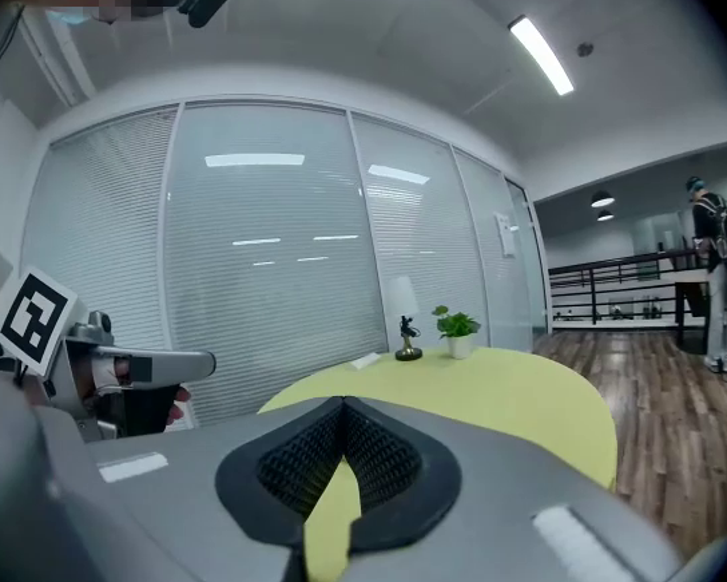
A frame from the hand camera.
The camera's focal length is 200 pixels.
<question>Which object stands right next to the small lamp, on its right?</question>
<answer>A green leafy plant in a white pot stands next to the lamp.</answer>
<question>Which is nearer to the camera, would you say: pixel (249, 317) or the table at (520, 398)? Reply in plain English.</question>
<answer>The closer one is the table at (520, 398).</answer>
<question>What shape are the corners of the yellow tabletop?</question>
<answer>The corners of the yellow tabletop are rounded.</answer>
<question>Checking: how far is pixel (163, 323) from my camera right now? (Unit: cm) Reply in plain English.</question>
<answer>That's 63.1 centimeters.</answer>
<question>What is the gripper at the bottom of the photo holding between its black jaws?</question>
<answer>Nothing</answer>
